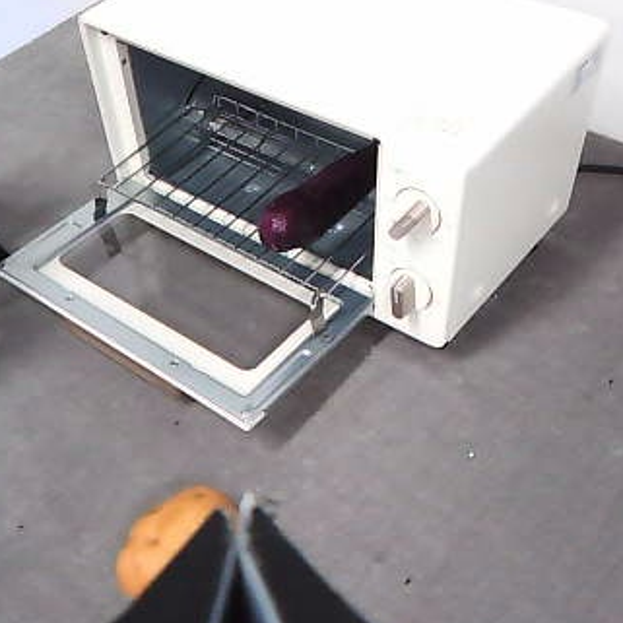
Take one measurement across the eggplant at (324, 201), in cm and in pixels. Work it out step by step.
True size ≈ 3.9 cm
Endpoints: (310, 178), (337, 221)
Apparent size = sqrt((337 - 310)^2 + (221 - 178)^2) = 51 px
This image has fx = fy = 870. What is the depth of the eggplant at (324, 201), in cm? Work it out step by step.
Depth = focal length * true size / apparent size = 870 * 3.9 / 51 = 66.5 cm
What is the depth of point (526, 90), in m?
0.591
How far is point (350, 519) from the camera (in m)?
0.619
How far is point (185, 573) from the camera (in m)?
0.105
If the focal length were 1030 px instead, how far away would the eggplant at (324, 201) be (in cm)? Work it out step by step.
Depth = focal length * true size / apparent size = 1030 * 3.9 / 51 = 78.8 cm
